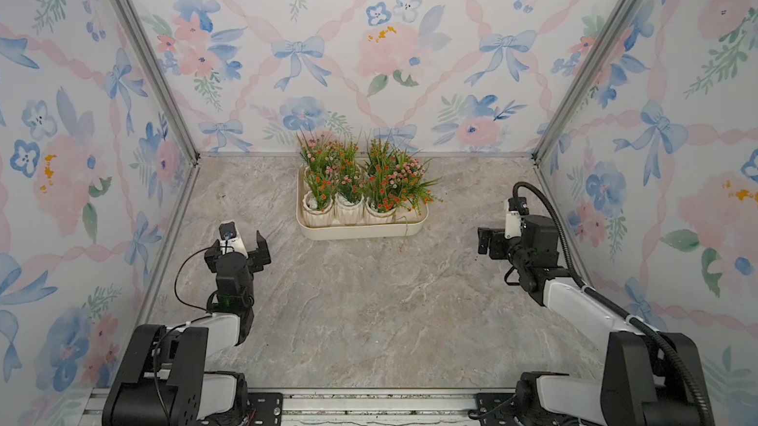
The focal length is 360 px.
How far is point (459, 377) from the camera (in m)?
0.805
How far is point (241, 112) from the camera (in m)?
1.137
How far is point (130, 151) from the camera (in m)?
0.935
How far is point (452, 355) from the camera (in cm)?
83.4
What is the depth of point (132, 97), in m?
0.932
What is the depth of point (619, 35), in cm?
90.9
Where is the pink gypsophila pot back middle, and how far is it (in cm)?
(350, 198), 103.1 cm
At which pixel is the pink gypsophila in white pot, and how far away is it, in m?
(317, 153), 1.001 m
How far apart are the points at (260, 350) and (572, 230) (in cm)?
95.8
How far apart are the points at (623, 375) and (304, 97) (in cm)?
95.2
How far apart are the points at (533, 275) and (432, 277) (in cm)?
32.1
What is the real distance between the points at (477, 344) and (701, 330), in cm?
41.3
